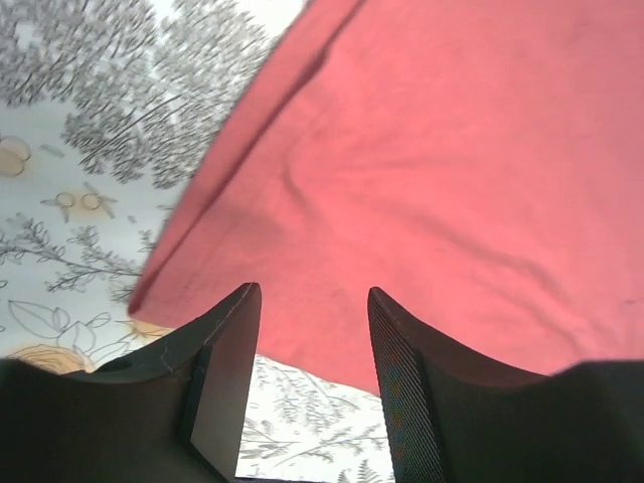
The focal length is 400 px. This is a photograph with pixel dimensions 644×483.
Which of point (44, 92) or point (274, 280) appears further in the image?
point (274, 280)

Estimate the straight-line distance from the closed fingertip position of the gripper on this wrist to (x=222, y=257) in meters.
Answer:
0.062

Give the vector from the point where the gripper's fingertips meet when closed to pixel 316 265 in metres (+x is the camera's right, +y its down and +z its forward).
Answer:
(0.003, -0.007, 0.065)

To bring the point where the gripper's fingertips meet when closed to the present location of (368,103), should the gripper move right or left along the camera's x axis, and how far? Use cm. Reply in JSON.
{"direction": "right", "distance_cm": 2.7}

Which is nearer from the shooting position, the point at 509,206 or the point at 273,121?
the point at 273,121

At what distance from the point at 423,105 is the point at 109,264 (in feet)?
0.541

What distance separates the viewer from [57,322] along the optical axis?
0.579 ft

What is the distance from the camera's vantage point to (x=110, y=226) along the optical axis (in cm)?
16.7

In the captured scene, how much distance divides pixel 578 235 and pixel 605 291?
9.0 centimetres

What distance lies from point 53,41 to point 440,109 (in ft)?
0.545

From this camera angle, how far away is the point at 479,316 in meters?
0.288

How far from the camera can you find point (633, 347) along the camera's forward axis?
16.12 inches

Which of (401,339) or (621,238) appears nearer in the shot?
(401,339)

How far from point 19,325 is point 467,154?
23.5 cm

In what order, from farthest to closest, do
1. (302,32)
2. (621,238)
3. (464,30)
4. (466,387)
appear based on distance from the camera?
(621,238), (464,30), (302,32), (466,387)

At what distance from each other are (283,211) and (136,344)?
3.88 inches

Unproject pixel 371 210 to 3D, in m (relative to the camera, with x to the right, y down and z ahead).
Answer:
(0.031, -0.018, 0.212)

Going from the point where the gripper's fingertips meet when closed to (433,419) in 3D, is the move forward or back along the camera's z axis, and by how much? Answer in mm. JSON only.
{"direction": "back", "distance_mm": 86}

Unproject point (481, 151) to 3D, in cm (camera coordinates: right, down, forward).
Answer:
(9.4, -5.3, 22.1)

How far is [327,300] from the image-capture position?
0.229 meters

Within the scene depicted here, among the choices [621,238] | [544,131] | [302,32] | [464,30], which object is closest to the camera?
[302,32]

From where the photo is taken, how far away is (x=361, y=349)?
25.7 cm

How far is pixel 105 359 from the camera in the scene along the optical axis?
19.3 centimetres

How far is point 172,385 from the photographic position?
0.062 metres

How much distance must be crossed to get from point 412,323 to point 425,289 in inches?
6.26

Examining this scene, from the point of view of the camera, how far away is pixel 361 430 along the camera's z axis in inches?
11.68

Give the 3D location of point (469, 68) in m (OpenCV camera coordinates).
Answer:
(0.077, -0.087, 0.194)
